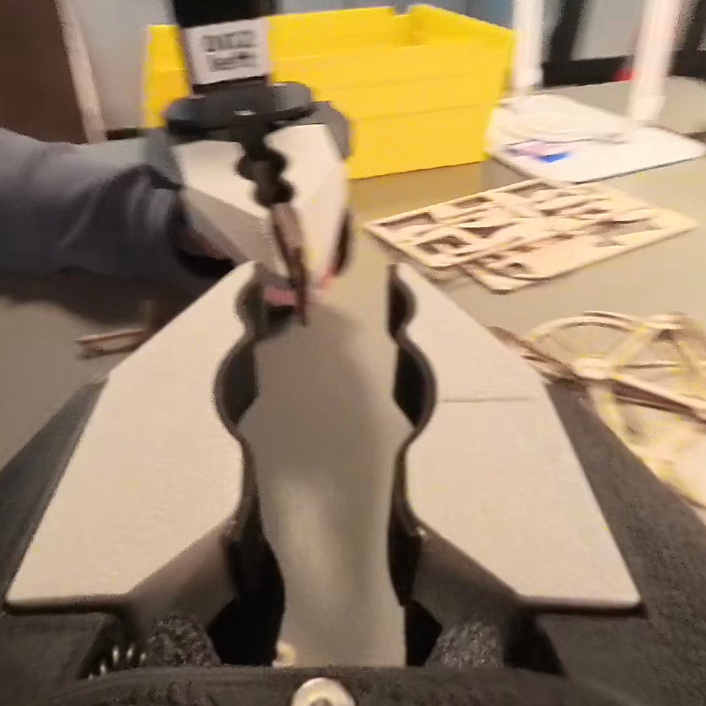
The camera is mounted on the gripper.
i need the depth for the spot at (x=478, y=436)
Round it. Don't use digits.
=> nine centimetres
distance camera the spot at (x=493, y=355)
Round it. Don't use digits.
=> ten centimetres
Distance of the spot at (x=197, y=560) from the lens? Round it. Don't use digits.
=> seven centimetres
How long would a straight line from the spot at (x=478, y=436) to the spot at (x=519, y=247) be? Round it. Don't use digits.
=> thirty-one centimetres
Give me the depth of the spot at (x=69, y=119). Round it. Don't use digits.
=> two hundred twenty-nine centimetres
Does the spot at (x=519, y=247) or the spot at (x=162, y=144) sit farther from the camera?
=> the spot at (x=519, y=247)
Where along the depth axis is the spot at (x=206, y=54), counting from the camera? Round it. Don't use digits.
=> twenty-six centimetres
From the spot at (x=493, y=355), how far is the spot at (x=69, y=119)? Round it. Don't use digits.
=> two hundred sixty-nine centimetres
